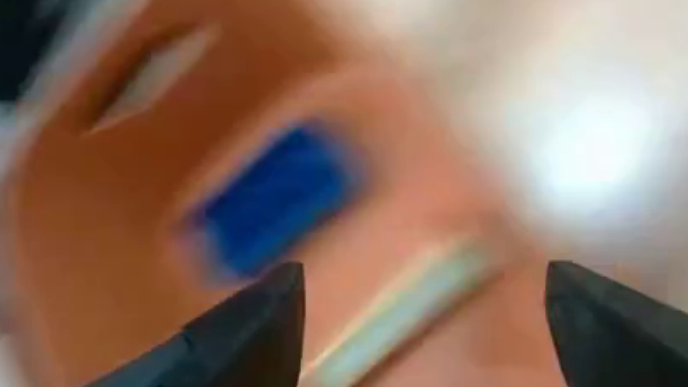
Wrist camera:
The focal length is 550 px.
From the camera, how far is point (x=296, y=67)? 20.4 centimetres.
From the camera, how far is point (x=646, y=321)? 7.5 centimetres.
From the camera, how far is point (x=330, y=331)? 20.7 centimetres.
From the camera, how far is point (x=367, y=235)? 20.5 centimetres.
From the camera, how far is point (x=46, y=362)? 17.6 centimetres.
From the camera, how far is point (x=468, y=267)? 18.7 centimetres.
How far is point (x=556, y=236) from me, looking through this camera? 17.8 centimetres.
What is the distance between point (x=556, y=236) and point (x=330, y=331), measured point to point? 8.9 centimetres.
